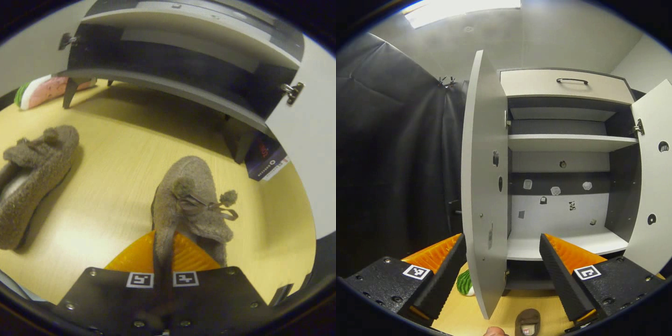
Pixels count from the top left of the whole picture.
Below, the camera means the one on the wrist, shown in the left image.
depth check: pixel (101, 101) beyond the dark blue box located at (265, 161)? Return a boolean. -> true
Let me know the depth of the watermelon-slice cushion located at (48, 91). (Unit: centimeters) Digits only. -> 27.2
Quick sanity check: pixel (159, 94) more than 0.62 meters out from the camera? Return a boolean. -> false
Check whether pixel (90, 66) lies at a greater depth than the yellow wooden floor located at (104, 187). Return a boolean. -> true
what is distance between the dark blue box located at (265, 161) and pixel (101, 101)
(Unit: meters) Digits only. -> 0.447
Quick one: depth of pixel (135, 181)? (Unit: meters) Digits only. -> 0.217
